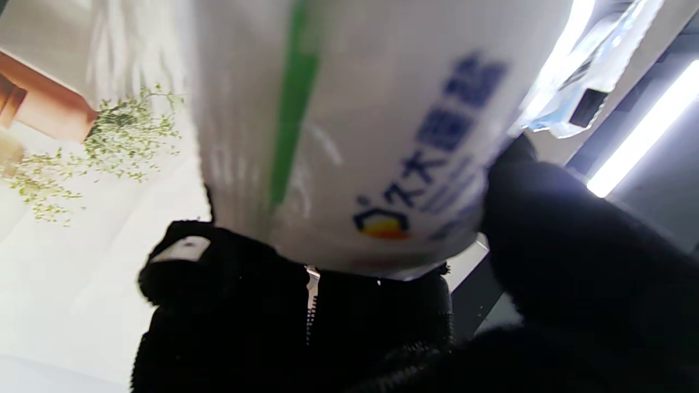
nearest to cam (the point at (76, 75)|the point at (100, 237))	The point at (76, 75).
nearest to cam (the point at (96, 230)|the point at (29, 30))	The point at (29, 30).
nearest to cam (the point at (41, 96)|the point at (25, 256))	The point at (41, 96).
